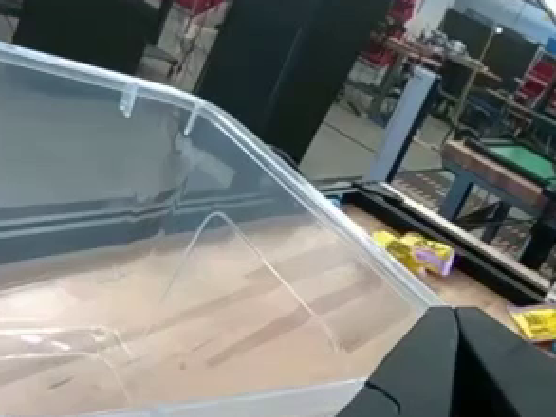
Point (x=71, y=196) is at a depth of 45 centimetres.
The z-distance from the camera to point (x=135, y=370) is 38 centimetres.
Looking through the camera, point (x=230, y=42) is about 310 centimetres away.
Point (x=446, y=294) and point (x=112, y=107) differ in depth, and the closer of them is point (x=112, y=107).
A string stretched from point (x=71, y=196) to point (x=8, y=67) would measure 10 centimetres.
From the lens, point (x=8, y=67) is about 39 centimetres away.
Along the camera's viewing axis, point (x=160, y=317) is 44 centimetres out.
